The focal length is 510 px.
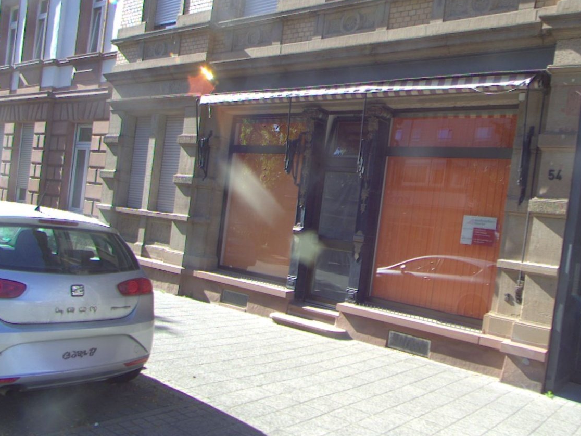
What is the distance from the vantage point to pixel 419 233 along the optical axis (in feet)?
25.5

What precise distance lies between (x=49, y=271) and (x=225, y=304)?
599 centimetres

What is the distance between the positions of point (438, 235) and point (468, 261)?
1.99 ft

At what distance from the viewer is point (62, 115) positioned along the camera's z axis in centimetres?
1473

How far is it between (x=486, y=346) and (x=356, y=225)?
2.78 meters

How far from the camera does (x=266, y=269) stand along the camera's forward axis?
32.5ft

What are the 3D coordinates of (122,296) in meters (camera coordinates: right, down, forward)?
(-1.31, 0.60, 4.26)

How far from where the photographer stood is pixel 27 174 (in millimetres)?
15960

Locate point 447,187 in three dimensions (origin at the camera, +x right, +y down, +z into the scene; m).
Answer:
(2.37, -0.44, 7.52)

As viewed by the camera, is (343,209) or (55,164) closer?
(343,209)

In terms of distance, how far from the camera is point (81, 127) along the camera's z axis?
14.5m

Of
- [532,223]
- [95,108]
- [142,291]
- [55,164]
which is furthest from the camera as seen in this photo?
[55,164]

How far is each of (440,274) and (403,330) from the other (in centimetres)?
101

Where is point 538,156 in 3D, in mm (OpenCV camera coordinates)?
(3080, -755, 6101)

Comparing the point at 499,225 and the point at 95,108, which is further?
the point at 95,108

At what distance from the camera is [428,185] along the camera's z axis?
7.74m

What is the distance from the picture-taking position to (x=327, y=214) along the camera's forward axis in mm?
9062

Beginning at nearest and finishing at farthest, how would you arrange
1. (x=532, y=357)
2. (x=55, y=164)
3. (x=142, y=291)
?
(x=142, y=291) < (x=532, y=357) < (x=55, y=164)

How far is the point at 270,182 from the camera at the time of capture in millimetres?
10071

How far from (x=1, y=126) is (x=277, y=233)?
1175cm

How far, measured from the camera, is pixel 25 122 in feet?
52.4

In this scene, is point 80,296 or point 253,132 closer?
point 80,296

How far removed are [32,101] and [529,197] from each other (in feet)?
46.0
